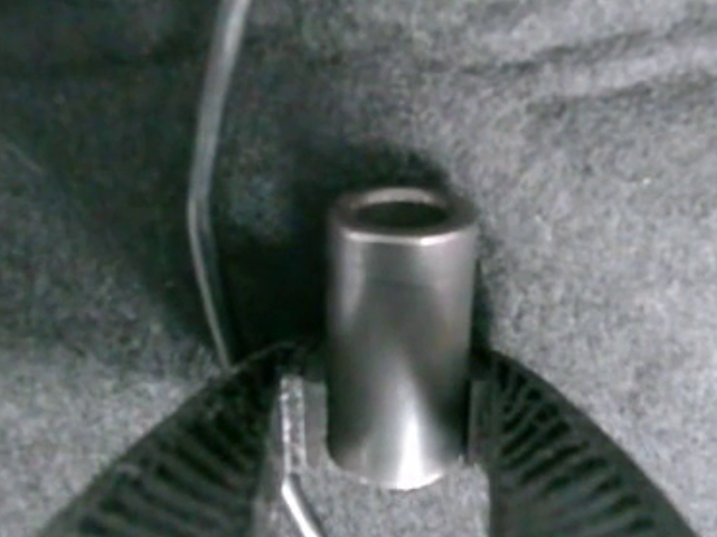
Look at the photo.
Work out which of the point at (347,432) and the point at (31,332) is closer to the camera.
point at (347,432)
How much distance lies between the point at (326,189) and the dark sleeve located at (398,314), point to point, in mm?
35
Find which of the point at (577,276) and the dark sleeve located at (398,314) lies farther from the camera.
point at (577,276)
